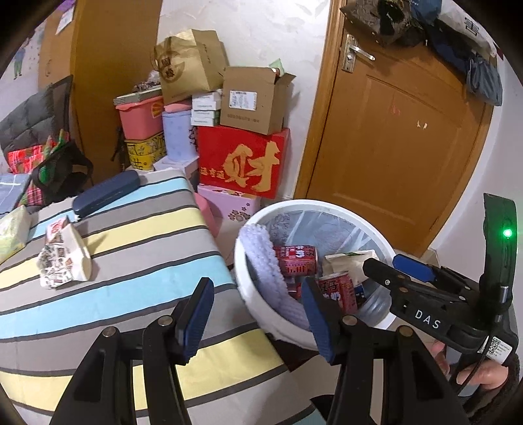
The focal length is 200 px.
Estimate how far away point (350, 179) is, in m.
0.88
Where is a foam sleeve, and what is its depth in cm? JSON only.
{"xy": [261, 258], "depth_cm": 23.3}
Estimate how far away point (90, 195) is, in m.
0.27
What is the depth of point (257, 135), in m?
0.76
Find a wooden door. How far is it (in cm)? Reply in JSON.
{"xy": [392, 137], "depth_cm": 67.0}
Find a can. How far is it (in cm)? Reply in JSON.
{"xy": [296, 260], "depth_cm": 30.7}
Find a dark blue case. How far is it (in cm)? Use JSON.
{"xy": [106, 193], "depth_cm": 28.1}
